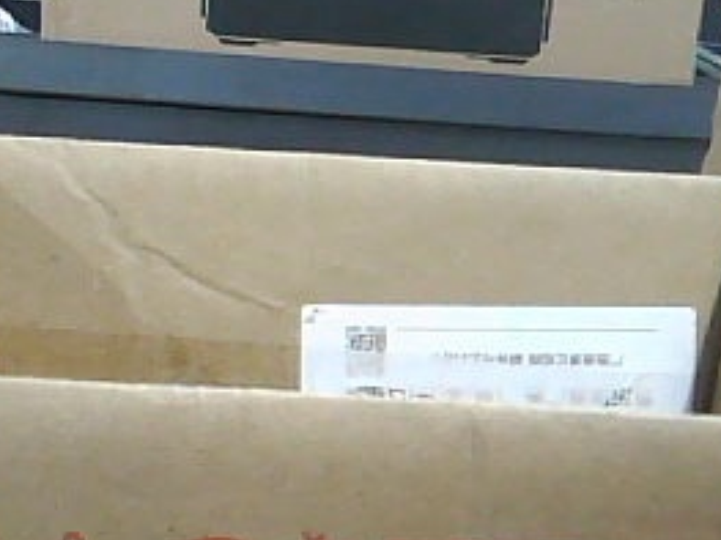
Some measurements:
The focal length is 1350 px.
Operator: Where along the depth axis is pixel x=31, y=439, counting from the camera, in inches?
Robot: 7.8
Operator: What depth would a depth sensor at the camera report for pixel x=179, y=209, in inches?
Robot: 13.3
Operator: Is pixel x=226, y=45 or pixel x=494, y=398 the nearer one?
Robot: pixel x=494, y=398
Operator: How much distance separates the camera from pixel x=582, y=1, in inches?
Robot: 41.3
